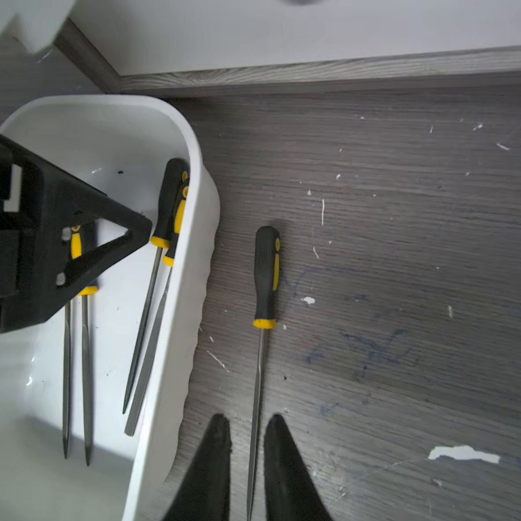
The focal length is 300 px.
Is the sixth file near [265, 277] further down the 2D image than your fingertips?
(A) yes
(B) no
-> B
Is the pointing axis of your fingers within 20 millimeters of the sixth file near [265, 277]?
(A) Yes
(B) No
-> A
